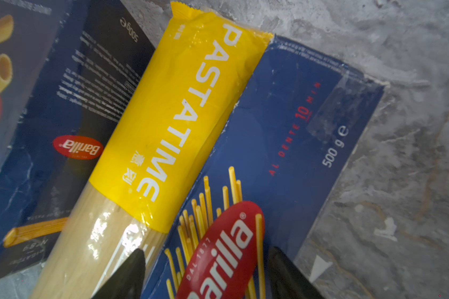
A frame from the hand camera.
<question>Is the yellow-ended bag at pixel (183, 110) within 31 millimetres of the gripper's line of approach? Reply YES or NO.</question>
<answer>NO</answer>
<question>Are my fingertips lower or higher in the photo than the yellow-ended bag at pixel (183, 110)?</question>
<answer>In the photo, the fingertips appear lower than the yellow-ended bag at pixel (183, 110).</answer>
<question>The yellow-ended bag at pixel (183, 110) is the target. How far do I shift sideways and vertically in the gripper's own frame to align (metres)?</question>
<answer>The gripper should go 0.014 metres left and 0.058 metres up.</answer>
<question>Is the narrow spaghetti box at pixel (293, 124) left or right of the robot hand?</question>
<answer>Hmm, right.</answer>
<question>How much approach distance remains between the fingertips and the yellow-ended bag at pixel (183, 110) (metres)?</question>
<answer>0.064 metres.</answer>
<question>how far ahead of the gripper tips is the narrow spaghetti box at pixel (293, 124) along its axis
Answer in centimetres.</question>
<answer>Around 3.2 centimetres forward.</answer>
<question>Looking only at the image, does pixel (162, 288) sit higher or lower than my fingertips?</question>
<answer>In the image, pixel (162, 288) appears lower than the fingertips.</answer>
